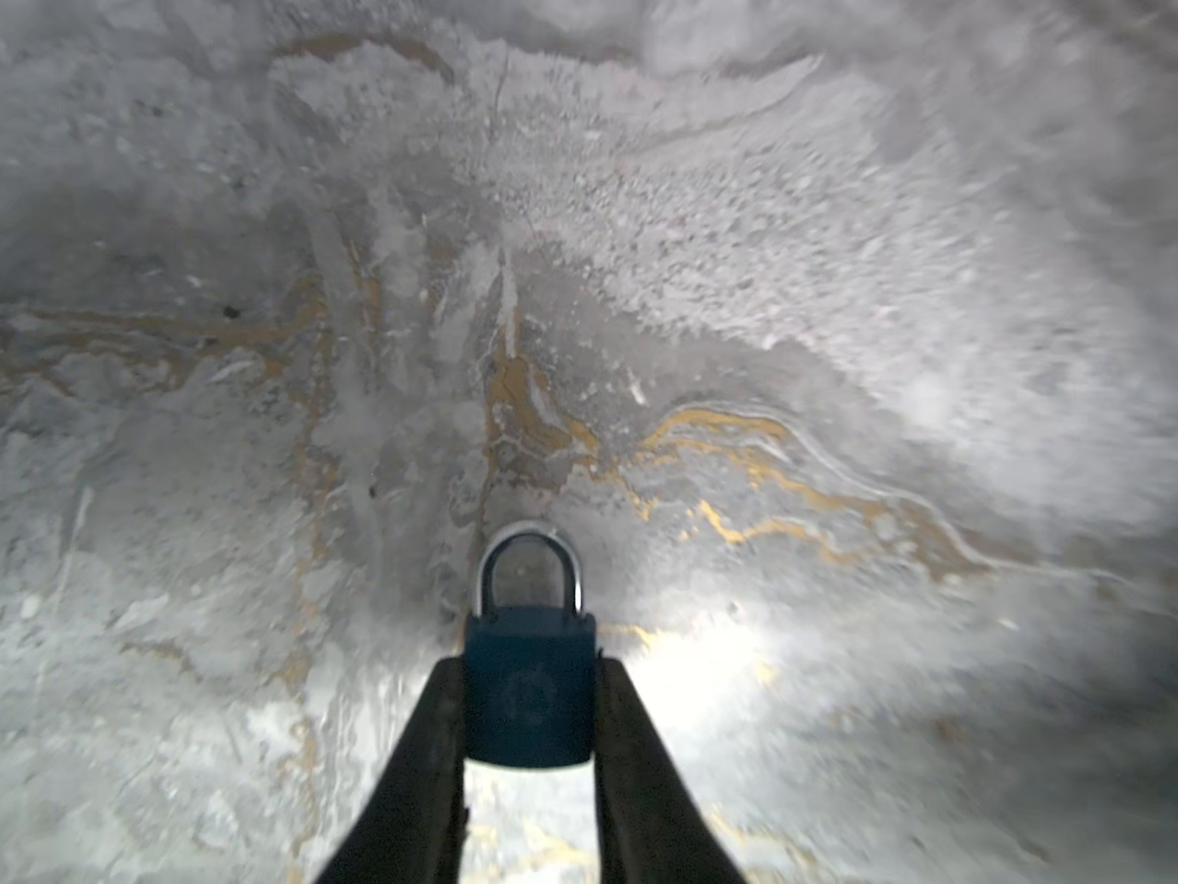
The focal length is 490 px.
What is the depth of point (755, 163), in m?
0.109
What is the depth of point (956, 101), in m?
0.108
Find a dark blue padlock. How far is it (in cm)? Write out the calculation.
Location: (528, 655)
Edges: (464, 642), (596, 647)
Apparent span = sqrt((596 - 464)^2 + (647 - 642)^2) = 132 px
Actual span: about 2.4 cm
Distance from the camera = focal length * actual span / apparent span = 490 * 2.4 / 132 = 8.9 cm
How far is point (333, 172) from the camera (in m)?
0.109
